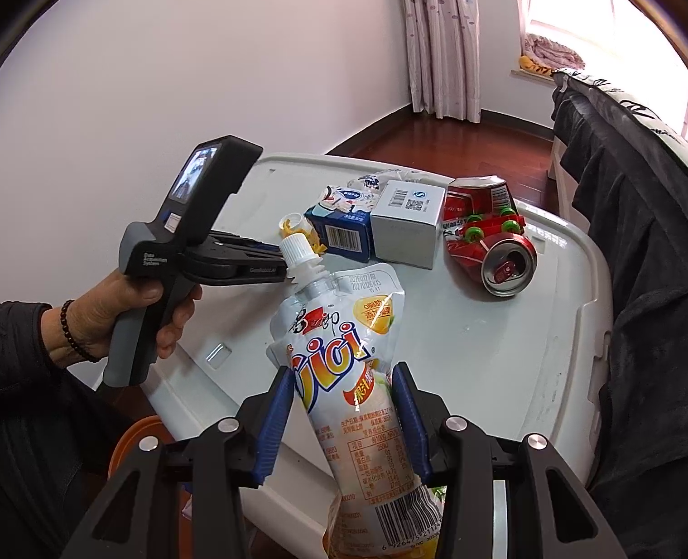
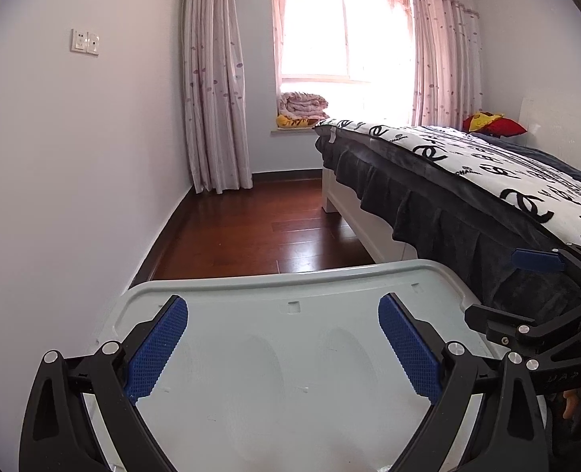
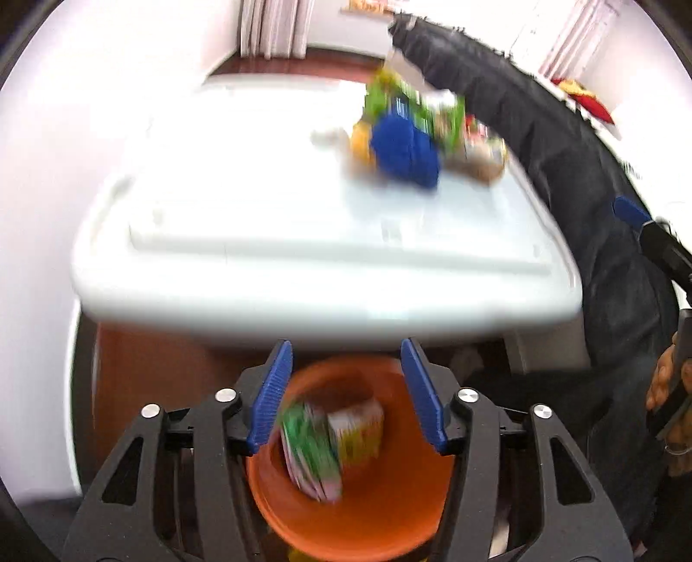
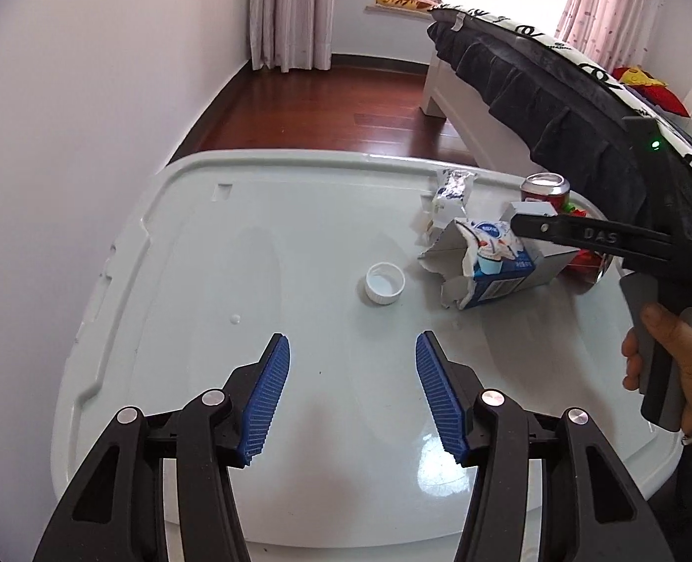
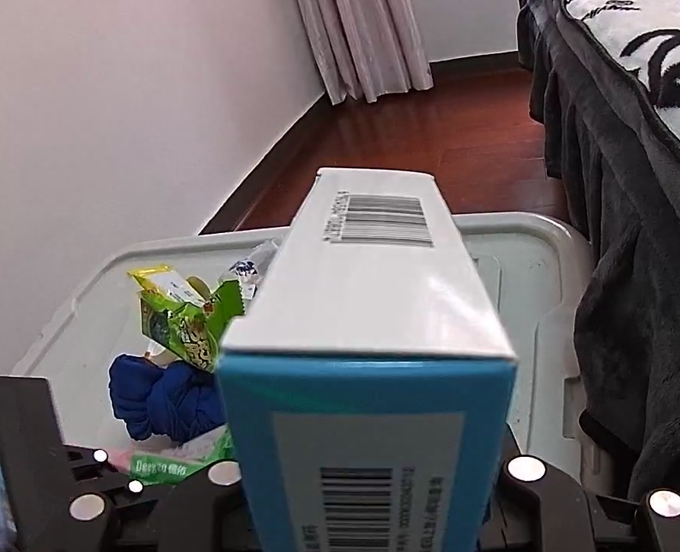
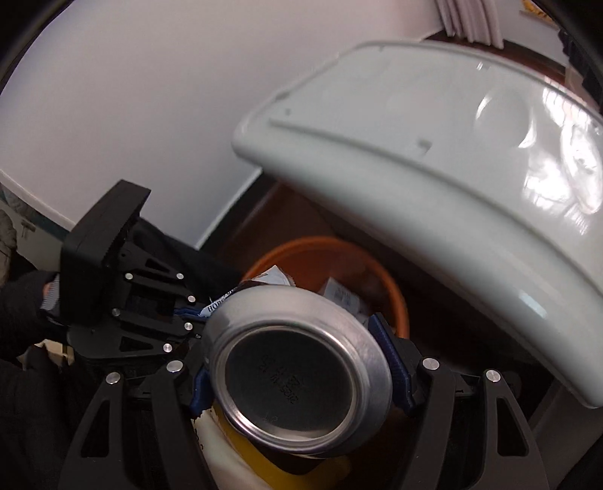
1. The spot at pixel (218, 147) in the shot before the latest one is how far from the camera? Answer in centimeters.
approx. 135.9 centimeters
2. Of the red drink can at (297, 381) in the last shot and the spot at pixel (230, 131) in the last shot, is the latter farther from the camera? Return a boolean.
true
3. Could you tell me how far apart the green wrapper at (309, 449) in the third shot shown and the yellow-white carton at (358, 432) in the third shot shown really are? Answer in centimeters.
approx. 8.6 centimeters
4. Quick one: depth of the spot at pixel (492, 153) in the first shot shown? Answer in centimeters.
approx. 120.6 centimeters
